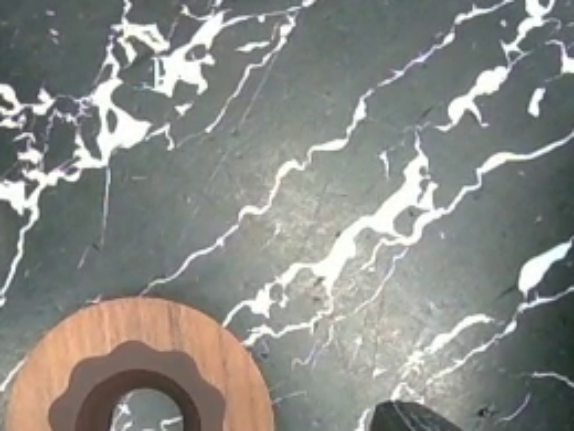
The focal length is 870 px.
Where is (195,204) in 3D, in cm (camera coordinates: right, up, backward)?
(-3.7, 0.4, -34.6)

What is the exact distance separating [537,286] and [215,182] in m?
0.13

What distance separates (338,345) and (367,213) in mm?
53

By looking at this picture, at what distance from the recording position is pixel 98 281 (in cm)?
34.1

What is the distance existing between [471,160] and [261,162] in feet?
0.27

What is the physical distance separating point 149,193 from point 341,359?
3.95 inches

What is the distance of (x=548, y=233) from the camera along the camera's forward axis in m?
0.35

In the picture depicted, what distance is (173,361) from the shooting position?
1.022 feet

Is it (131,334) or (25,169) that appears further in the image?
(25,169)

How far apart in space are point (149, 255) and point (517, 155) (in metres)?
0.15

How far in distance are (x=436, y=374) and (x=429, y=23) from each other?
138 millimetres

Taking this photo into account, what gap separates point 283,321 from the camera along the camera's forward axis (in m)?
0.34

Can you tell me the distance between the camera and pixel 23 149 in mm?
346

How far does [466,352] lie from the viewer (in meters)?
0.34

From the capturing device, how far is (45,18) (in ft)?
1.16

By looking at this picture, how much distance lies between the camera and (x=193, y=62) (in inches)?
13.89

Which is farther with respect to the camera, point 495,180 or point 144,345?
point 495,180

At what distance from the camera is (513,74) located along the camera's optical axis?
1.173 ft

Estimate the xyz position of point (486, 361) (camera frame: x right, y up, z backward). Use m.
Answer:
(0.078, -0.057, -0.343)

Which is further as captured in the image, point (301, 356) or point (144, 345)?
point (301, 356)

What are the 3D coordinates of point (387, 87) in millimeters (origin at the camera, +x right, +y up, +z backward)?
(39, 49, -355)
